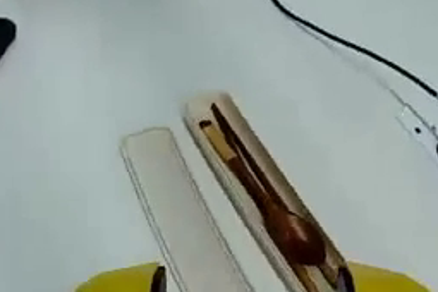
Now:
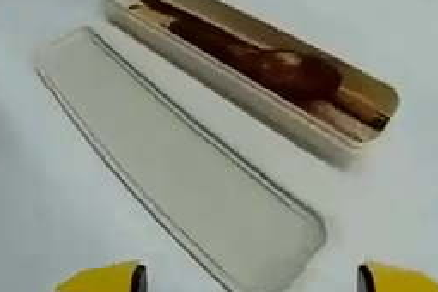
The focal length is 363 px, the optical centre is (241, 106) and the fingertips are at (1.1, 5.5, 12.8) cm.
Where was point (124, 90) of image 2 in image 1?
[182, 191]
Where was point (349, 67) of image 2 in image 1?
[333, 248]
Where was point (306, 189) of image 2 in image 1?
out of view
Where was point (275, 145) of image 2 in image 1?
[269, 278]
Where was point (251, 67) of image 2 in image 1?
[273, 221]
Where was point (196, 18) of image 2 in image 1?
[249, 156]
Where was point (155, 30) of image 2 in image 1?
[217, 156]
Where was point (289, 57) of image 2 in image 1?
[299, 225]
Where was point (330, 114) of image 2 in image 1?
[311, 277]
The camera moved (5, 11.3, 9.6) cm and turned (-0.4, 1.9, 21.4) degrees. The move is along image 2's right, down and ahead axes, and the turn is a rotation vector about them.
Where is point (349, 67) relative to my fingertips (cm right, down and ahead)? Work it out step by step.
Match in image 1: (333, 248)
Lens distortion: too large to triangulate
Depth by eye ≈ 21.3 cm
Right of the camera ≈ 6.6 cm
Down from the camera ≈ -2.3 cm
From the fingertips = (right, down, depth) − fingertips = (6.6, -2.3, 21.3) − (1.1, 5.5, 12.8) = (5.5, -7.8, 8.5) cm
Would the fingertips close on that exact spot? no
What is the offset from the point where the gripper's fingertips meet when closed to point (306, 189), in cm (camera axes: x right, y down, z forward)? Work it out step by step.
Match in image 1: out of view, so can't triangulate
Depth by eye ≈ 19.1 cm
Right of the camera ≈ 3.5 cm
Down from the camera ≈ 4.5 cm
From the fingertips = (right, down, depth) − fingertips = (3.5, 4.5, 19.1) − (1.1, 5.5, 12.8) = (2.4, -1.0, 6.3) cm
Would the fingertips close on that exact spot? no
